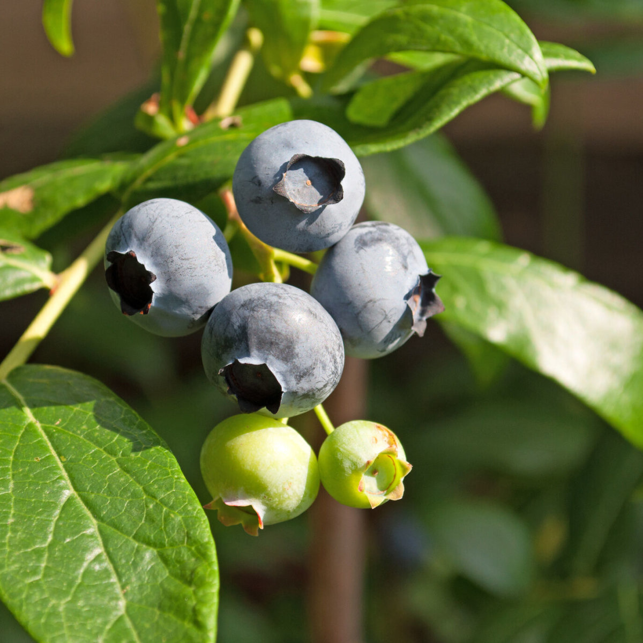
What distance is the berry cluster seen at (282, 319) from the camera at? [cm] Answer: Depth: 10.1 centimeters.
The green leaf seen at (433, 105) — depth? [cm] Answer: Its depth is about 12.2 centimeters.
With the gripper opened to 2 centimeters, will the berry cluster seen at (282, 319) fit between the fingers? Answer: No
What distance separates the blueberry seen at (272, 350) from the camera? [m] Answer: 0.100 meters.
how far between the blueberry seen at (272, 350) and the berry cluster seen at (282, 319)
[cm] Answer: About 0.3 centimeters.
